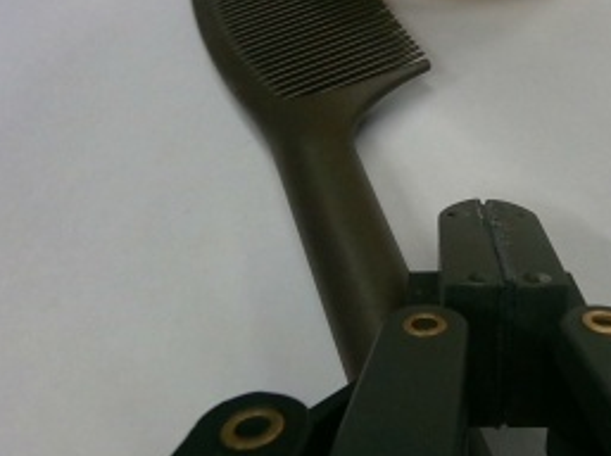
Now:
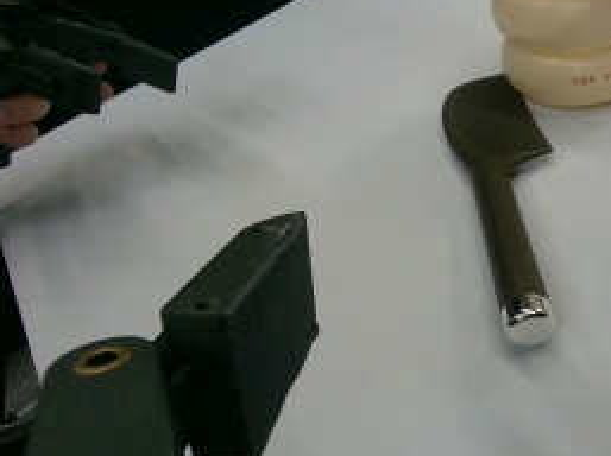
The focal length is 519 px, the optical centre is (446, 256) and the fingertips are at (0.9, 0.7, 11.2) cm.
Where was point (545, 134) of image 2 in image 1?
[415, 36]
